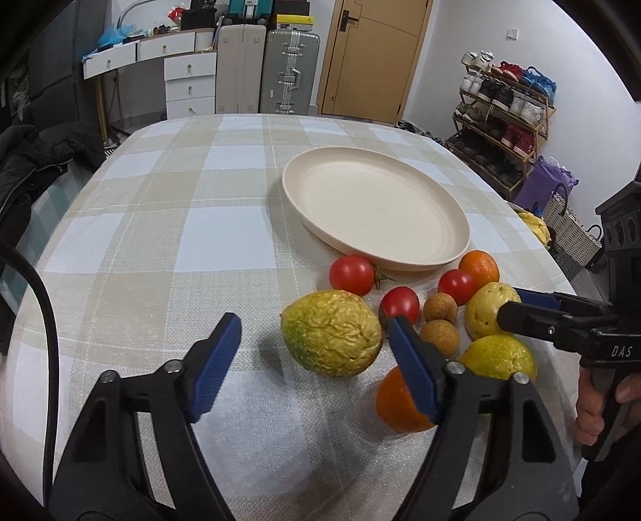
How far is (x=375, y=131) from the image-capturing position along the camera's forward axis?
48.9cm

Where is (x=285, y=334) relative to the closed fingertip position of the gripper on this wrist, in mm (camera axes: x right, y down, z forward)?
(-14, 8, -10)

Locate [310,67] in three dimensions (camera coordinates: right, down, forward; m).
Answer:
(-0.027, -1.256, 1.330)

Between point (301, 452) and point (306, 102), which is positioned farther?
point (306, 102)

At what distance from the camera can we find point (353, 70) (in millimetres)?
1827

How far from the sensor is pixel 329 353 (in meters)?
0.107

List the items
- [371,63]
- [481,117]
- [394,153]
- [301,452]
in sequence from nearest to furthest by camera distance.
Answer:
[301,452], [394,153], [481,117], [371,63]

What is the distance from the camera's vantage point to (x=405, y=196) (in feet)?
0.954

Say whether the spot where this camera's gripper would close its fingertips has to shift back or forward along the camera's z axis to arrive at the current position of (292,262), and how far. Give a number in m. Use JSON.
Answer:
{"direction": "forward", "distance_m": 0.062}

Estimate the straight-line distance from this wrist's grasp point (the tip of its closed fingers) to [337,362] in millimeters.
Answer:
31

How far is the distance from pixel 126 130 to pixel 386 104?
250.2cm

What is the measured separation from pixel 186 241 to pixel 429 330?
19.8 centimetres

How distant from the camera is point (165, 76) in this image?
3.638 ft

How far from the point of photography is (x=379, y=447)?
0.342 feet

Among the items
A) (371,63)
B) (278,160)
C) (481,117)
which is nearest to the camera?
(278,160)

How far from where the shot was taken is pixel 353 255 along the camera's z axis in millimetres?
180

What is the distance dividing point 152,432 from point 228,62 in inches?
70.61

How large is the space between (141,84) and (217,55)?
0.802 meters

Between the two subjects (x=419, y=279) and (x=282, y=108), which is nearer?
(x=419, y=279)

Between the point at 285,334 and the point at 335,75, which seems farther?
the point at 335,75

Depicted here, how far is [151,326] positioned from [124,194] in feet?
0.602

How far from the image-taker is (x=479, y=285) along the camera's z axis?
17.7 centimetres

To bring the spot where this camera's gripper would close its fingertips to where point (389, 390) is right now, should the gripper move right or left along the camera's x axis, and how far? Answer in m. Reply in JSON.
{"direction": "right", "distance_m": 0.039}

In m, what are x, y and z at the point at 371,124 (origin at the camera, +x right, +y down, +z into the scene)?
(0.137, -0.304, 0.523)

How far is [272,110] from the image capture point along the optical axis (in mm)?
1525

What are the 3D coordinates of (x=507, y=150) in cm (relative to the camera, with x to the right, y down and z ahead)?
(119.7, -62.7, 107.2)

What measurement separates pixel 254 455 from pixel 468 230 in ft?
0.872
